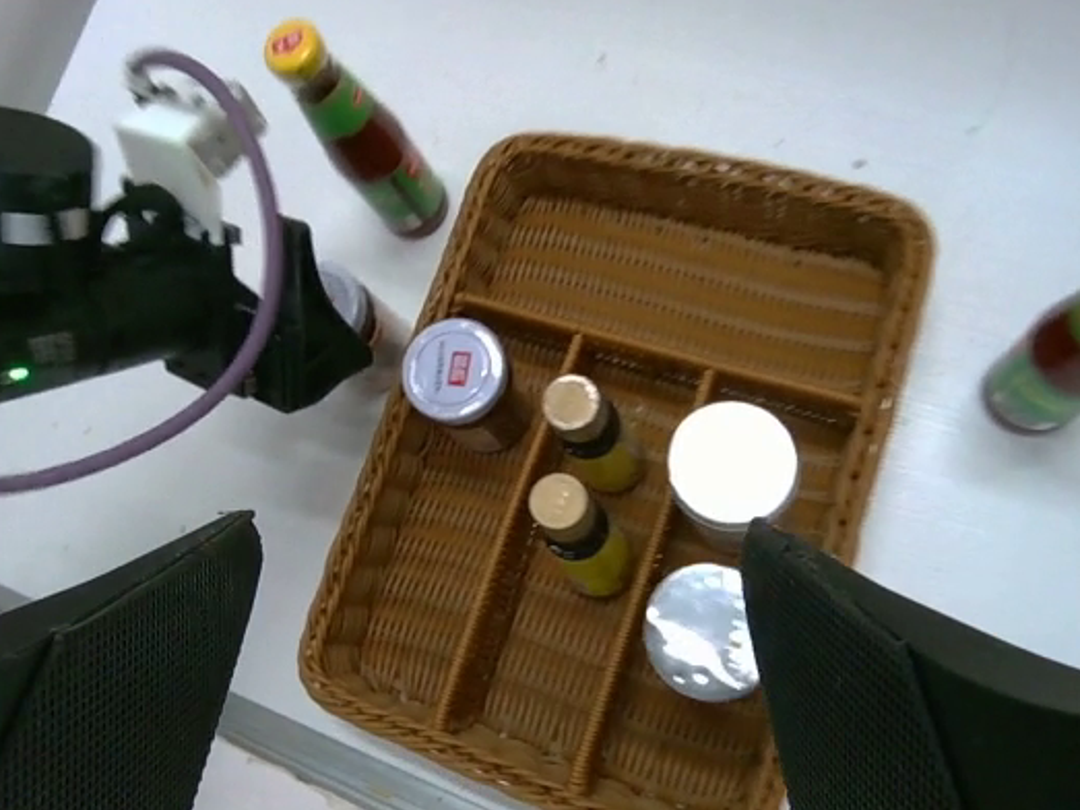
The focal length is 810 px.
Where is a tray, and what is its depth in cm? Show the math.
Pixel: (490, 620)
Edges: (518, 796), (711, 154)
Apparent size = sqrt((711 - 518)^2 + (796 - 154)^2) = 670 px
Real size ≈ 40.1 cm
Distance from the camera = focal length * real size / apparent size = 810 * 40.1 / 670 = 48.5 cm
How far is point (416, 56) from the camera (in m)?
0.65
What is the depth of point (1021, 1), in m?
0.54
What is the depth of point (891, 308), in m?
0.47
